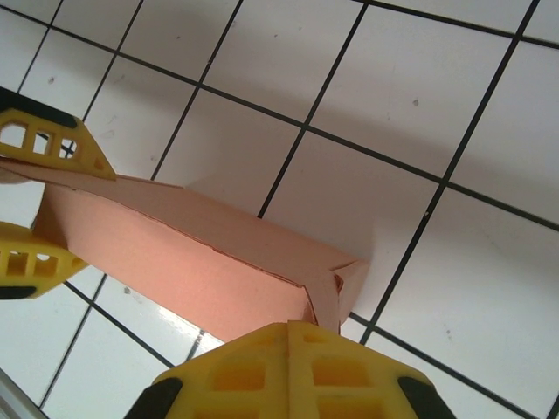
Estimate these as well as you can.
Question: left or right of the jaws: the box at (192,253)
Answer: left

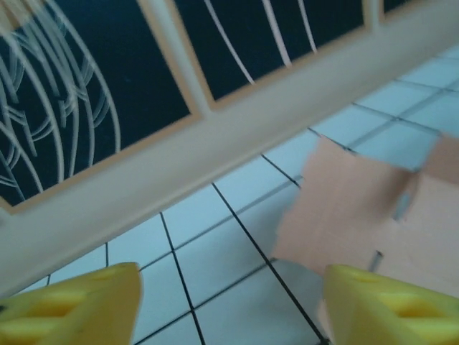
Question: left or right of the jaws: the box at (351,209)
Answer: right

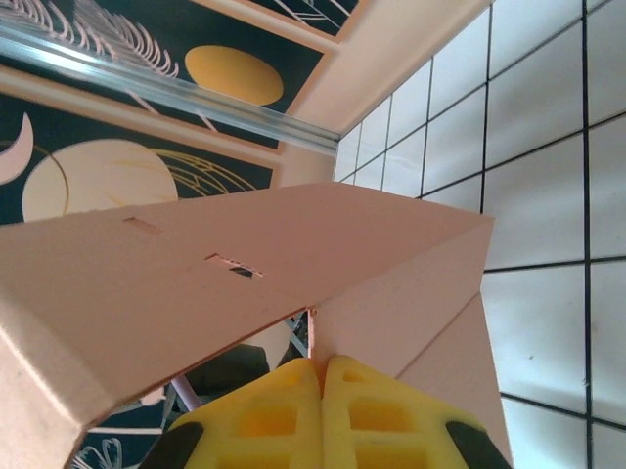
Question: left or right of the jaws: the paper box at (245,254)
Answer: left

